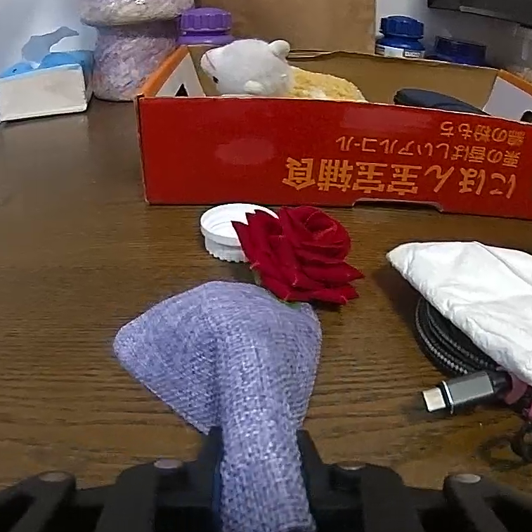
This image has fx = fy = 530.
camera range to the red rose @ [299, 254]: 22.8 cm.
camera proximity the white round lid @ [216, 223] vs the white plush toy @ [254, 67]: The white round lid.
